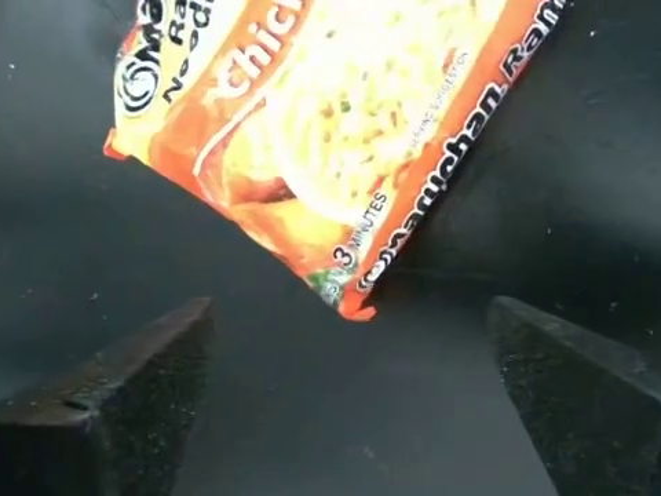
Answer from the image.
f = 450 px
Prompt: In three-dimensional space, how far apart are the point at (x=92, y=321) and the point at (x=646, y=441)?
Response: approximately 20.5 cm

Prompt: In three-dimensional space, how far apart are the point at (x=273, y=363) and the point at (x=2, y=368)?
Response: approximately 16.5 cm

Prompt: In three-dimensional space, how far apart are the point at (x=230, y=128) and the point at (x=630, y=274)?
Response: approximately 11.5 cm

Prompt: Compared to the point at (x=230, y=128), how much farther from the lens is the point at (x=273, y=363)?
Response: approximately 4.1 cm

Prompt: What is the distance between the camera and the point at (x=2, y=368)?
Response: approximately 22.9 cm

